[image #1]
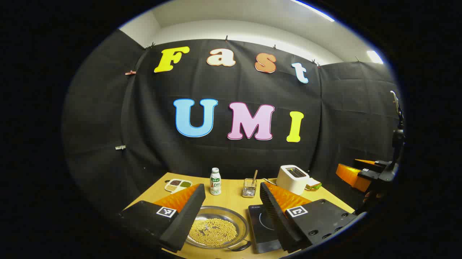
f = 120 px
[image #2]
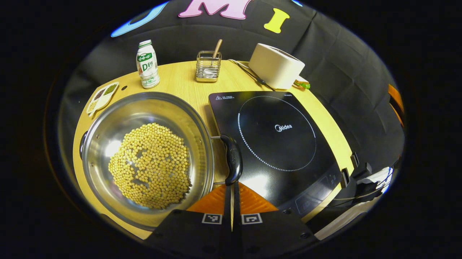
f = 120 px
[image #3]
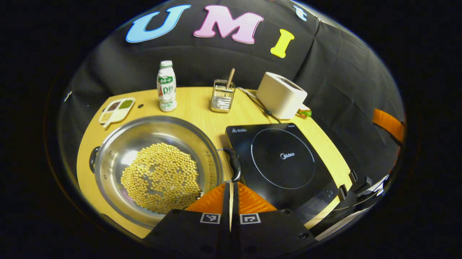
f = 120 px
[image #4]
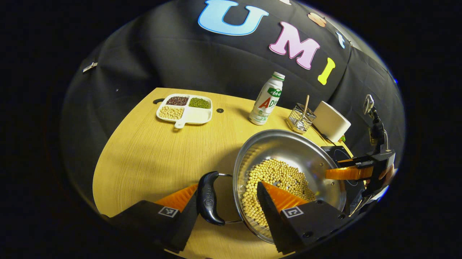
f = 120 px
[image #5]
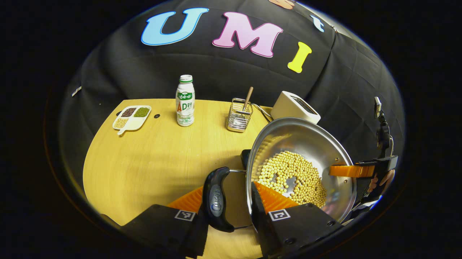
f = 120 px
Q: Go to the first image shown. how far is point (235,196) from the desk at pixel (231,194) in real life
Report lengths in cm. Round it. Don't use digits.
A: Three centimetres.
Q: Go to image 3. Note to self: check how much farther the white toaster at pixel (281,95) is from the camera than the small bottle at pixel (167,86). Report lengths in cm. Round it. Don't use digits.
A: Ten centimetres.
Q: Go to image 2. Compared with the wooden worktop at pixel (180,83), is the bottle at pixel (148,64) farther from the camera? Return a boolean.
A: False
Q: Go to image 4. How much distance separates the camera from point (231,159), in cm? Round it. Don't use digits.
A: Twenty-four centimetres.
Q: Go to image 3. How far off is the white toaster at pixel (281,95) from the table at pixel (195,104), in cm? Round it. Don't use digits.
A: Thirty-four centimetres.
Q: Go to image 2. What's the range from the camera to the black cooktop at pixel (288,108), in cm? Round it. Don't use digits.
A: Twenty-six centimetres.
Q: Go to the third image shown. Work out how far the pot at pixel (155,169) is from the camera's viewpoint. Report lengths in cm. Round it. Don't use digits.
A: Twenty-one centimetres.
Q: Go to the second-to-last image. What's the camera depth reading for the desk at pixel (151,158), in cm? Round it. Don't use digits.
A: Eighteen centimetres.
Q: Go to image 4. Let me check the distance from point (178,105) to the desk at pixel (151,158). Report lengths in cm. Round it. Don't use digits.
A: Nineteen centimetres.
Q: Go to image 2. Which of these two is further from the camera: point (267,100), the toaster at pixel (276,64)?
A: The toaster at pixel (276,64).
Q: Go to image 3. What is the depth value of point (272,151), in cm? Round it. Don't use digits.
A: Twenty-six centimetres.
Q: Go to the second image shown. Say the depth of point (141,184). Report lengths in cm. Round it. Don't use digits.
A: Fourteen centimetres.
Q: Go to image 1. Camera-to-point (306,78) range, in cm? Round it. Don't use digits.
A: Eighty-five centimetres.
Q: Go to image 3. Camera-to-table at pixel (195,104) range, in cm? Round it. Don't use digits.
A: Forty-three centimetres.
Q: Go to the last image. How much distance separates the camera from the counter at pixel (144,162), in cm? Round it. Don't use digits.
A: Twenty-five centimetres.
